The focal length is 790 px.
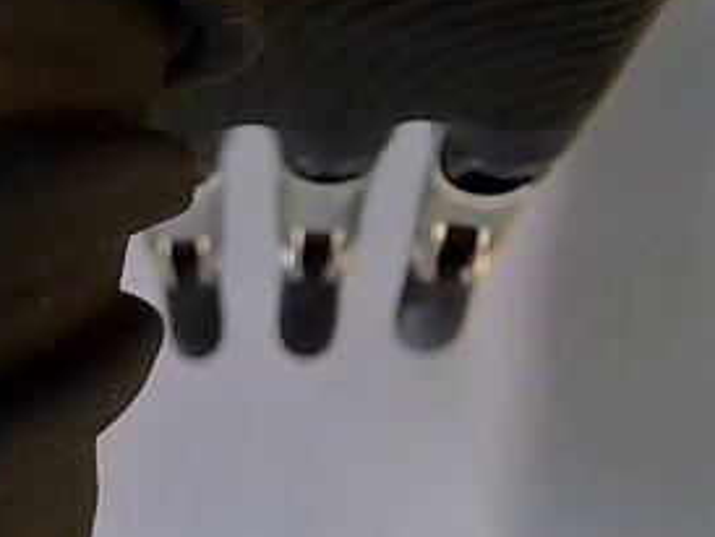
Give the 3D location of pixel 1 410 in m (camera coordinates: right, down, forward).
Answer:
(-0.026, 0.010, 0.055)

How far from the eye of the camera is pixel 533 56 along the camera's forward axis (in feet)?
0.267

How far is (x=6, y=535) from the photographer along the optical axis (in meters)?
0.059

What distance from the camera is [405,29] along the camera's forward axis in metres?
0.078

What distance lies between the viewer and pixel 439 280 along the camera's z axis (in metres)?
0.164

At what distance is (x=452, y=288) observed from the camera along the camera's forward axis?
0.168 m

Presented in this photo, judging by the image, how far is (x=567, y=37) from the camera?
8.0 centimetres

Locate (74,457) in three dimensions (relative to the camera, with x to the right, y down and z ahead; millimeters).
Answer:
(-24, 16, 65)

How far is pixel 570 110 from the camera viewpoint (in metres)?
0.094

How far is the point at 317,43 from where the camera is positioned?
0.080m

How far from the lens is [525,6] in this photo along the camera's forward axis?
0.075 m

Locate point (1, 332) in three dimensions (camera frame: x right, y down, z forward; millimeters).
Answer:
(-26, 4, 56)
